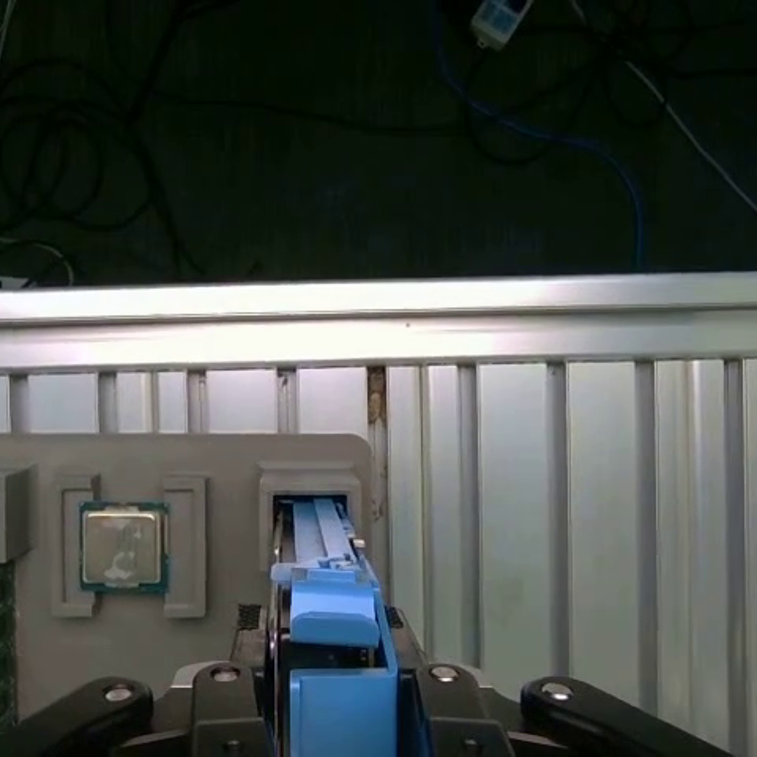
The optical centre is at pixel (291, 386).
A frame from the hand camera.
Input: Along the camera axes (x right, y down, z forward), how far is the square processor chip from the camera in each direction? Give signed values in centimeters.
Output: (-6.8, 6.7, 25.5)
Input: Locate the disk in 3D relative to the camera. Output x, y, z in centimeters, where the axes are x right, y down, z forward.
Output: (0.9, 5.0, 12.3)
